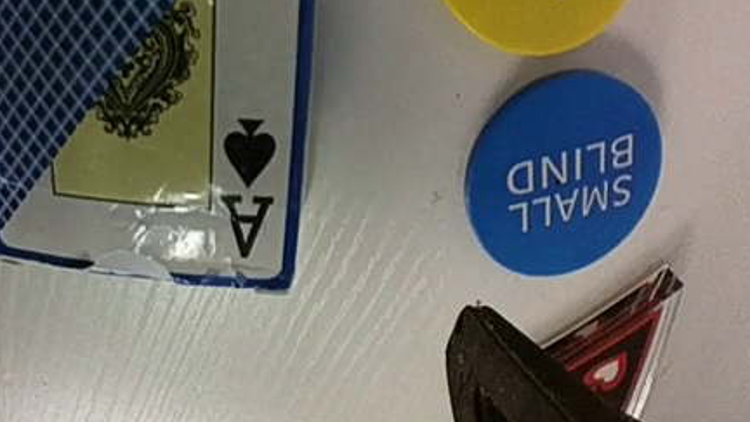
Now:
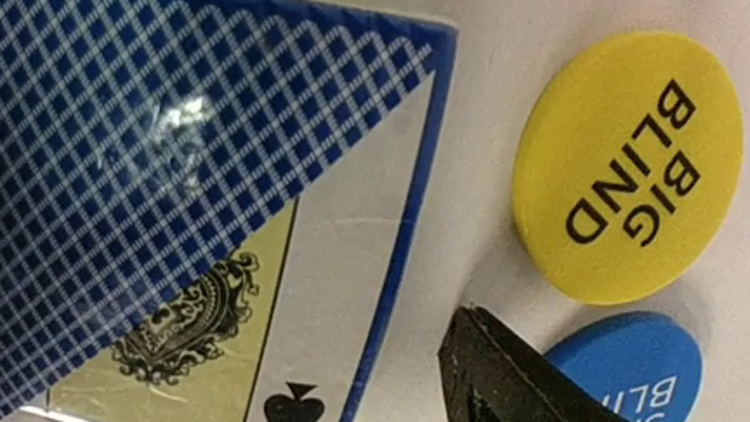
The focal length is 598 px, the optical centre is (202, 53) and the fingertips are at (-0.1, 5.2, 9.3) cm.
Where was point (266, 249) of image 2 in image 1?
out of view
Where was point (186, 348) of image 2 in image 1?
[152, 96]
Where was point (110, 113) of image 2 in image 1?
out of view
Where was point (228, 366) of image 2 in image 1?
[188, 108]
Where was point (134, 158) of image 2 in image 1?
out of view
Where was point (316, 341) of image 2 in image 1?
[255, 75]
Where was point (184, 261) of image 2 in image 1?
[139, 17]
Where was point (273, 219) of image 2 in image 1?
out of view
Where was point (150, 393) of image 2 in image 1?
[131, 147]
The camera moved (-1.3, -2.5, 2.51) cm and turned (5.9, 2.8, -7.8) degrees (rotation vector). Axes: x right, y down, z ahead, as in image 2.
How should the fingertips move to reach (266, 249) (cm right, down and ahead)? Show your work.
In image 1: out of view, so can't triangulate
Depth by eye ~ 7.5 cm
Right of the camera = (x - centre x) * depth / focal length = (266 - 202) * 7.5 / 598 = 0.8 cm
Down from the camera = (y - centre y) * depth / focal length = (249 - 53) * 7.5 / 598 = 2.5 cm
Offset = (right, down, depth) - fingertips = (0.8, 2.5, 7.5) - (-0.1, 5.2, 9.3) = (0.9, -2.7, -1.8) cm
Is that point where the fingertips would close? no
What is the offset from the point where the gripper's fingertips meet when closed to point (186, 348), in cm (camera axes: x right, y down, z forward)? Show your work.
In image 1: (152, 96)
Lens distortion: too large to triangulate
Depth by eye ~ 7.8 cm
Right of the camera ~ -0.2 cm
Down from the camera ~ 4.2 cm
Offset = (right, down, depth) - fingertips = (-0.2, 4.2, 7.8) - (-0.1, 5.2, 9.3) = (-0.1, -1.0, -1.5) cm
Is that point where the fingertips would close? maybe
